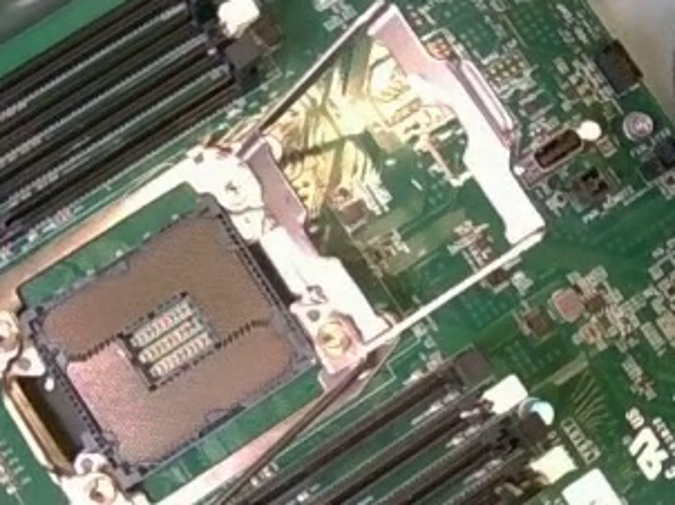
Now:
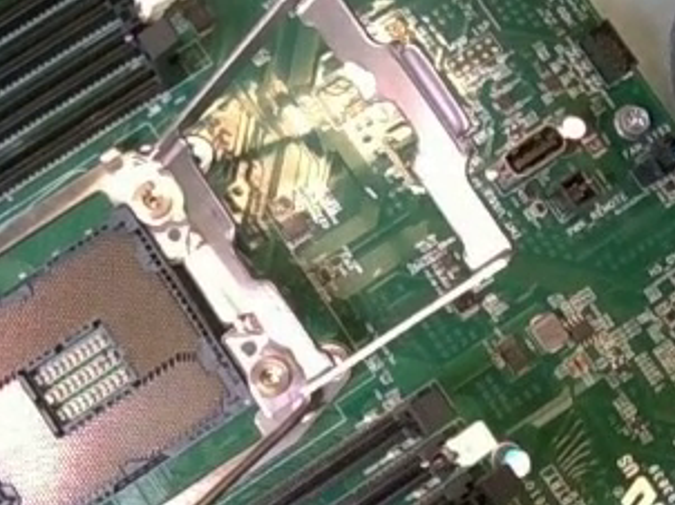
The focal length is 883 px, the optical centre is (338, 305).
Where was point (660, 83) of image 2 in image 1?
[662, 94]
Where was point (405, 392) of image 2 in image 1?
[446, 354]
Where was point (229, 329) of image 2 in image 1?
[297, 299]
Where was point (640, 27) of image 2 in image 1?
[644, 46]
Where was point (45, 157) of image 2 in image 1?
[139, 153]
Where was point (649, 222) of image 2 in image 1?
[652, 211]
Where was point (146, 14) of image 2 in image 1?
[231, 32]
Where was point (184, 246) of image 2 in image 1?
[259, 229]
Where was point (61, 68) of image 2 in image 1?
[154, 76]
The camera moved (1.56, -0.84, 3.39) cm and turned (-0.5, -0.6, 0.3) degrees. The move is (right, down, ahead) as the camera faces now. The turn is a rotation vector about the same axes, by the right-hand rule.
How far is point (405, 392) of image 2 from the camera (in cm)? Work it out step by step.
Match in image 1: (446, 354)
Lens distortion: small
With the camera's turn undone = (446, 354) rotated by (0.5, 0.6, -0.3) degrees = (456, 346)
Parallax in x = 456 - 405 = 51 px
Pixels from centre = 456 - 338 = 118 px
Depth = (focal length × move right - pixels from centre × move ahead) / parallax = (883 × 1.56 - 118 × 3.39) / 51 = (1377.48 - 400.02) / 51 = 977.46 / 51 = 19.2 cm
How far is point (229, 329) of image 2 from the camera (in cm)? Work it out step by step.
Match in image 1: (297, 299)
Lens distortion: small
With the camera's turn undone = (297, 299) rotated by (0.5, 0.6, -0.3) degrees = (306, 291)
Parallax in x = 306 - 229 = 77 px
Pixels from centre = 306 - 338 = -32 px
Depth = (focal length × move right - pixels from centre × move ahead) / parallax = (883 × 1.56 - (-32) × 3.39) / 77 = (1377.48 - (-108.48)) / 77 = 1485.96 / 77 = 19.3 cm
